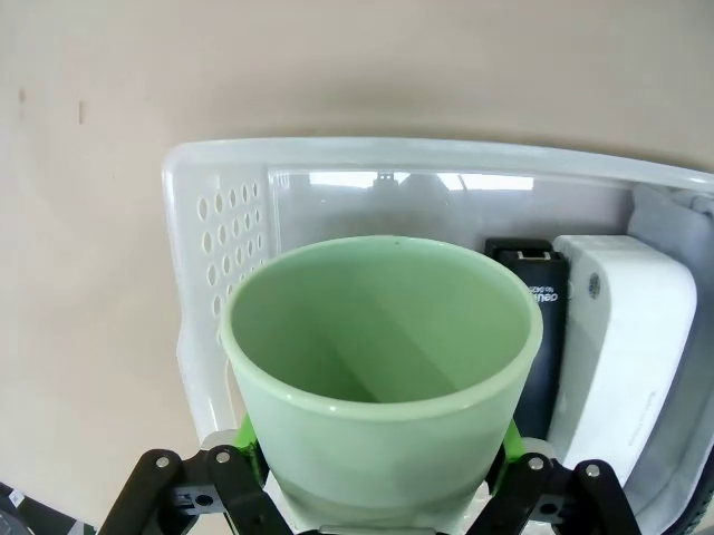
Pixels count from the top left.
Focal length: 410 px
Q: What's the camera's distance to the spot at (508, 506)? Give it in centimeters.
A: 7.8 centimeters
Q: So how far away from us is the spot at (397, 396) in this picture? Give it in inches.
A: 5.5 inches
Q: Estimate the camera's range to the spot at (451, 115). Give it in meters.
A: 0.163 meters
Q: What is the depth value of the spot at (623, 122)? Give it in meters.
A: 0.148 meters
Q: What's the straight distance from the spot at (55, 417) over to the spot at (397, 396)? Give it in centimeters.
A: 34.0 centimeters
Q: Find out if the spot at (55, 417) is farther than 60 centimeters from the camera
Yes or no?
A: no
